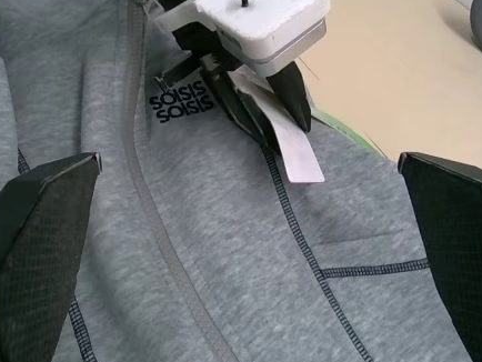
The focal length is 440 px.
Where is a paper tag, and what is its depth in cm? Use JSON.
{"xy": [302, 166], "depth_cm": 26.2}
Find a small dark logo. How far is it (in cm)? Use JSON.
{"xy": [186, 101], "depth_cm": 29.2}
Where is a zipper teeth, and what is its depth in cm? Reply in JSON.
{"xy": [218, 345], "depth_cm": 18.8}
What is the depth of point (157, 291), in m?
0.20
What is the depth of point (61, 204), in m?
0.08
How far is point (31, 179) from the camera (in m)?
0.08
